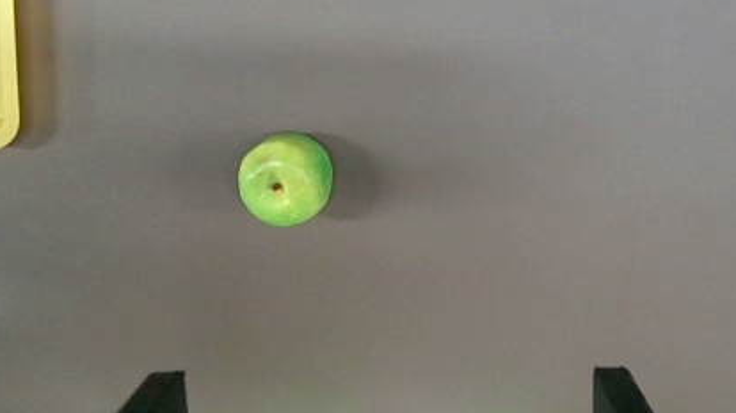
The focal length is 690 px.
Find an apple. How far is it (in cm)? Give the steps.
Pixel: (287, 171)
Edge pixels: (285, 132), (285, 226)
Apparent span = 226 - 132 = 94 px
Real span ~ 8.2 cm
Depth = focal length * real span / apparent span = 690 * 8.2 / 94 = 60.2 cm
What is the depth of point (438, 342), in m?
0.69
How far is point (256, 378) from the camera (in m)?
0.72
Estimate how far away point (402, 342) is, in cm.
69.2
